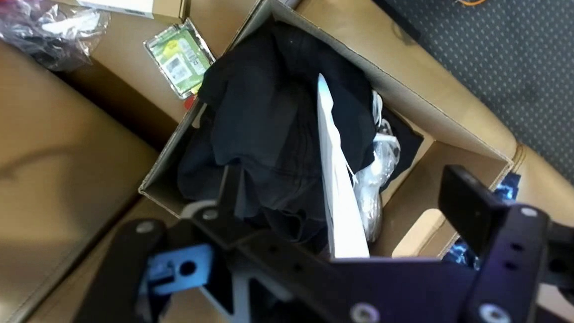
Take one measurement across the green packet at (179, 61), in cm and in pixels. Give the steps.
Physical size ~ 8.6 cm
Edges: (162, 73), (201, 47)
Size in the image = sqrt((201 - 162)**2 + (73 - 47)**2) = 47 px
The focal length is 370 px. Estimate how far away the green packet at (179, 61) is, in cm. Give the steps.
Distance from the camera = focal length * physical size / size in the image = 370 * 8.6 / 47 = 67.7 cm
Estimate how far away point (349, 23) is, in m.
0.73
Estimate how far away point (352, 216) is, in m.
0.39
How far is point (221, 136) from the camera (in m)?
0.44
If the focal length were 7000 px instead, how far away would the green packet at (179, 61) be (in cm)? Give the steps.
Distance from the camera = focal length * physical size / size in the image = 7000 * 8.6 / 47 = 1280.9 cm
